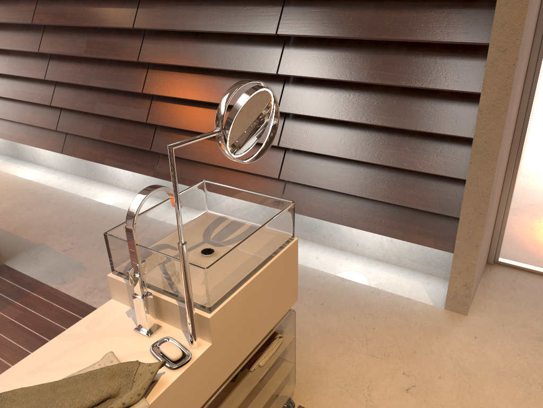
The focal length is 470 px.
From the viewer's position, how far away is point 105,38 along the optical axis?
9.82 ft

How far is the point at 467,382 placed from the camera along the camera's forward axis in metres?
1.78

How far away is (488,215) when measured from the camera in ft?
6.41

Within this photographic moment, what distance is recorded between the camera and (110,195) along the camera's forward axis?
358 cm

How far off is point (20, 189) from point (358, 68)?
272 cm

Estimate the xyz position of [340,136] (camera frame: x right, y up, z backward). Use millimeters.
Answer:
(348, 340, -2363)

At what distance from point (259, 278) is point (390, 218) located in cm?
130

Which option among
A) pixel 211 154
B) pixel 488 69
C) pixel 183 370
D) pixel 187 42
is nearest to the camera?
pixel 183 370

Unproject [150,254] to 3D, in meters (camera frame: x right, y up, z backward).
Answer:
(-0.29, -0.12, -1.14)

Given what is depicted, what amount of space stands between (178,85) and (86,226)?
1.06 metres

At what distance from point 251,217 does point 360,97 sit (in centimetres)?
106

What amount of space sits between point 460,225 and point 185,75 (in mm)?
1738

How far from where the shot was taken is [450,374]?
5.95ft

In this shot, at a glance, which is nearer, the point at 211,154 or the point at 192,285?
the point at 192,285

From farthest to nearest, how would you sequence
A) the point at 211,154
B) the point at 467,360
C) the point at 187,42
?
the point at 211,154, the point at 187,42, the point at 467,360

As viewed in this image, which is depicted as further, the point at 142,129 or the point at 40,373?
the point at 142,129

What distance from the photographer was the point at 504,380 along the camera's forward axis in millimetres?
1787

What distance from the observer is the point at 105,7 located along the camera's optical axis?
9.47ft

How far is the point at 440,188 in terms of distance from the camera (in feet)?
7.21

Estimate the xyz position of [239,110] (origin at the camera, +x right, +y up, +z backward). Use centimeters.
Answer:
(-7, 19, -97)

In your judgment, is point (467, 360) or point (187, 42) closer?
point (467, 360)

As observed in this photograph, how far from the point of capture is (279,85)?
2.46 metres

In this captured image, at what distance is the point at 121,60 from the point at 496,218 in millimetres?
2349
